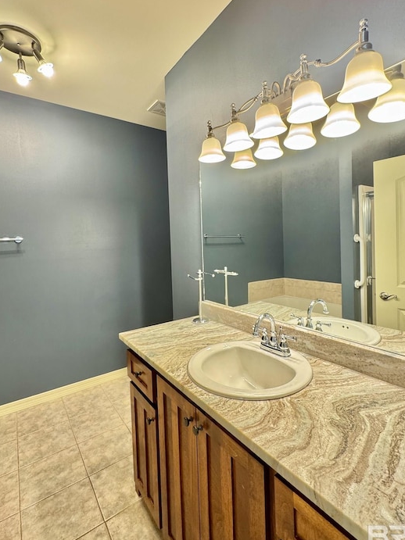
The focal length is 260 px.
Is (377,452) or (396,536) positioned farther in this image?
(377,452)

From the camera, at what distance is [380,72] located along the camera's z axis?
0.77 metres

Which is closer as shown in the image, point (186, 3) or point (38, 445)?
point (186, 3)

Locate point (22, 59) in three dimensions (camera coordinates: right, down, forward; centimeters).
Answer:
(-119, -140, 169)

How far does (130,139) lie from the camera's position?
108 inches

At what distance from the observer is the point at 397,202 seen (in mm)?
875

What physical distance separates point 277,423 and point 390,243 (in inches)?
28.3

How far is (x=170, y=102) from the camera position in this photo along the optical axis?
1989 millimetres

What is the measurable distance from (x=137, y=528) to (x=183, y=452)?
737 mm

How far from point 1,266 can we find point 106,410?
148 centimetres

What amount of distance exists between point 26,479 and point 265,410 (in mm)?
1711

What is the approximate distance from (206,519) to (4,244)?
2.35 metres

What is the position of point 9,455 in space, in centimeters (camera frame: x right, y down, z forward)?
(-126, 120, 187)

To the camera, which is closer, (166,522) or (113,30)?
(166,522)

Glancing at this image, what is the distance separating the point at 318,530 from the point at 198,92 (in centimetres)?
208

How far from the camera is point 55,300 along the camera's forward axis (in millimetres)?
2482

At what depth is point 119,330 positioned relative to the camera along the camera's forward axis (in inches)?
112

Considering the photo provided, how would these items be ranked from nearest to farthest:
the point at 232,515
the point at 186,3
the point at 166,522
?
the point at 232,515
the point at 166,522
the point at 186,3

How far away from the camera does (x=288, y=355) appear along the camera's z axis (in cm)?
106

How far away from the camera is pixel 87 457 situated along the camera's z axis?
1.82 metres

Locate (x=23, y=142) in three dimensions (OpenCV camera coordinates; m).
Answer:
(-1.54, -1.11, 2.25)

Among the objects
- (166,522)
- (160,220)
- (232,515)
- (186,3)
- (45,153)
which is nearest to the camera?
(232,515)

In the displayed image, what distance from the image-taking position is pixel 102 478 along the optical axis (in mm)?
1645
